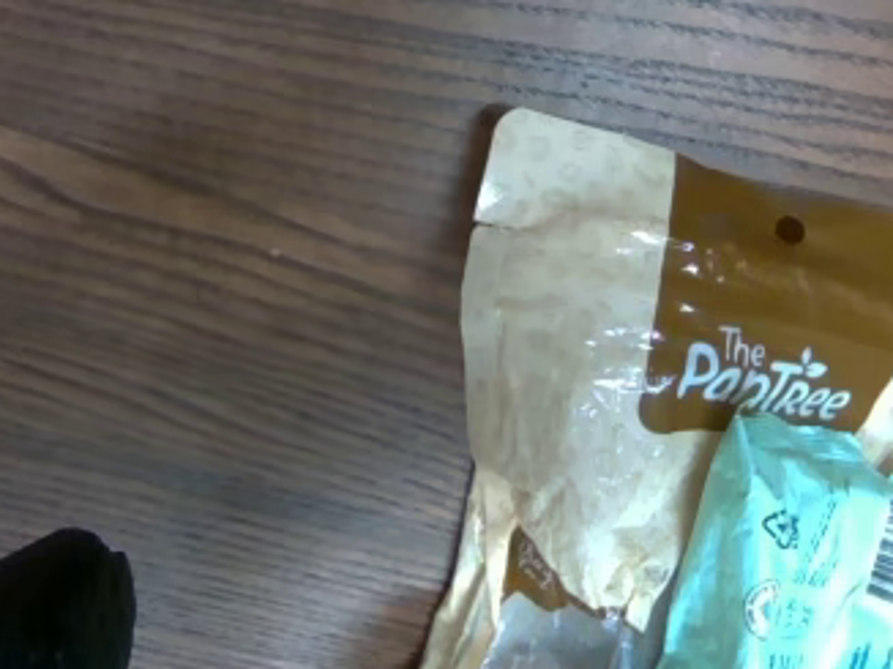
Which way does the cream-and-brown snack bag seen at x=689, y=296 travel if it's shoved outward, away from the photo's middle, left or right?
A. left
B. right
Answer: B.
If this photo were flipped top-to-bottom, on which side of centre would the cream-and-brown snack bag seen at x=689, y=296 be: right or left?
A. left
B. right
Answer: B.
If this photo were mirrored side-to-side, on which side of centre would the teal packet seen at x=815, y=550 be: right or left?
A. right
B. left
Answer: B.
